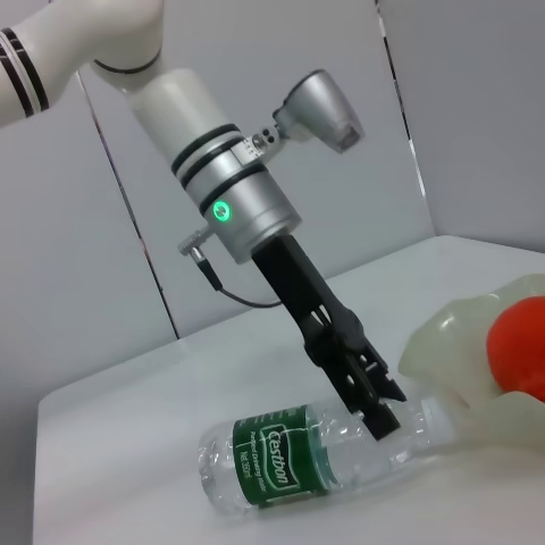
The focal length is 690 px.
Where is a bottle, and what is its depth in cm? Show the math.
Position in the image: (313, 449)
Edges: (199, 475), (449, 420)
Size in the image = √((449 - 199)² + (475 - 420)²) = 256 px
Physical size ≈ 18.1 cm
Depth = focal length · physical size / size in the image = 690 · 18.1 / 256 = 48.8 cm
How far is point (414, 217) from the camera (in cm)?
100.6
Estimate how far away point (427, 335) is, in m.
0.551
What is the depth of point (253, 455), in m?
0.477
